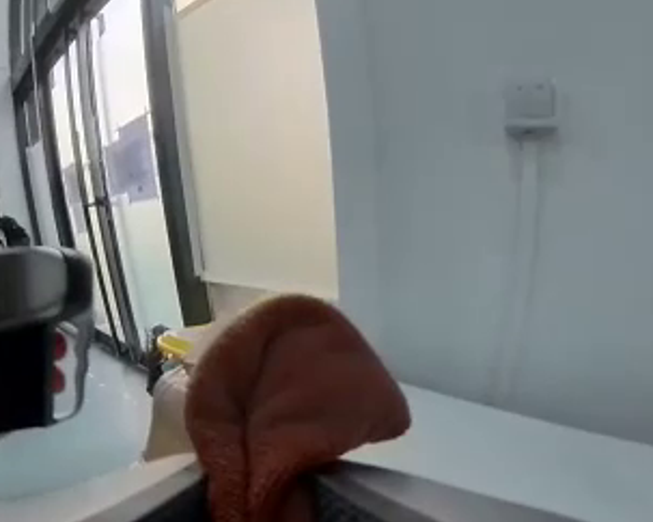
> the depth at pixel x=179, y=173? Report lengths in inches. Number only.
52.6
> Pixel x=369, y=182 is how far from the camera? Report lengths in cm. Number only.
64.0
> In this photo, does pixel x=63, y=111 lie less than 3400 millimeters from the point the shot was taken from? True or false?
True.
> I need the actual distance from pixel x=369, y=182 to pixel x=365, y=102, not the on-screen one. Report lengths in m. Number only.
0.153
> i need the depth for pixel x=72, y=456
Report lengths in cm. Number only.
115.0
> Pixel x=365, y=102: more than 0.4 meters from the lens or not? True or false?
True.
